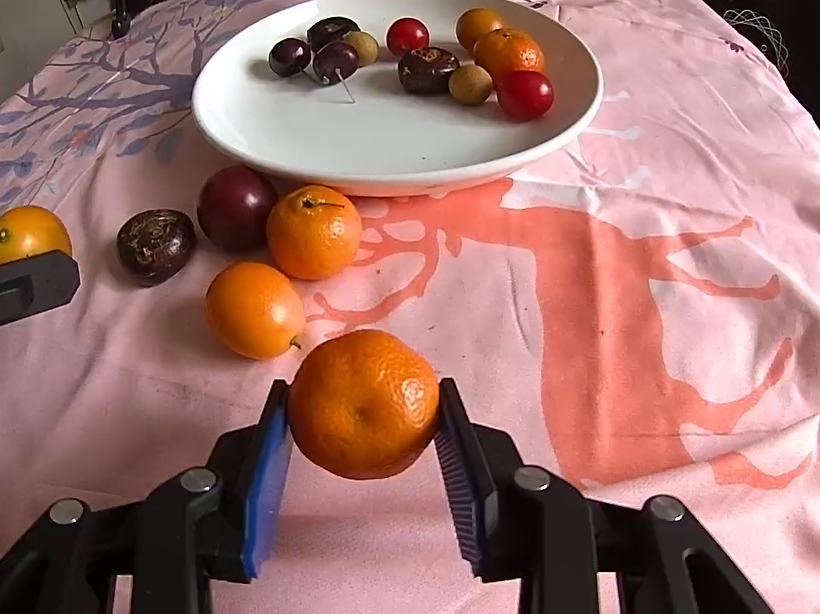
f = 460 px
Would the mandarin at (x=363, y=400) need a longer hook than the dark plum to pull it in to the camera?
no
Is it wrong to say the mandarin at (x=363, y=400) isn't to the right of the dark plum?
yes
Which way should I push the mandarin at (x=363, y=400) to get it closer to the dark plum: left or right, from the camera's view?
left
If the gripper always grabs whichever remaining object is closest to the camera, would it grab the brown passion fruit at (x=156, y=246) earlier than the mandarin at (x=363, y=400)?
no
